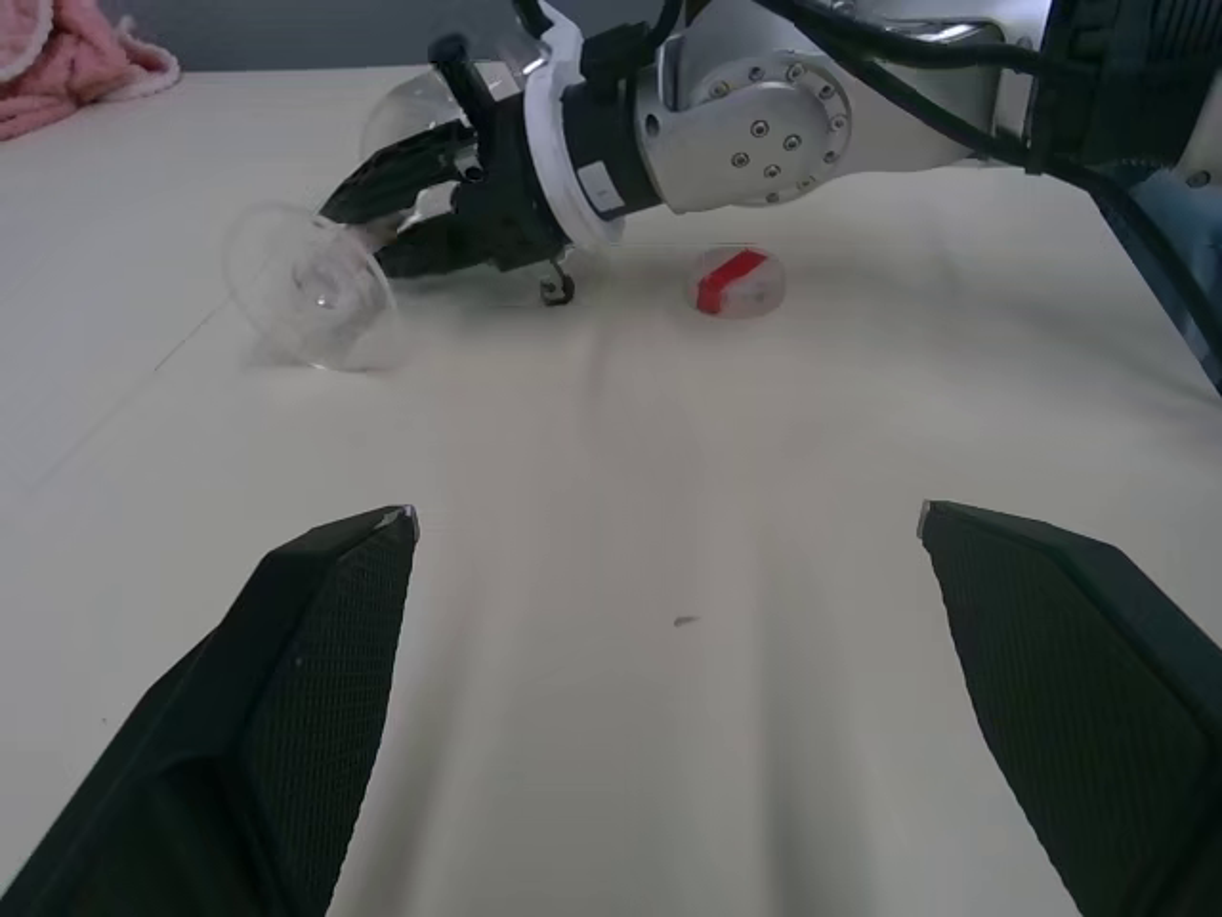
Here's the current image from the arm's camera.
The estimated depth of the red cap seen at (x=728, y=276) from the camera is 29 centimetres.
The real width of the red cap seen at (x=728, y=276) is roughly 4 centimetres.
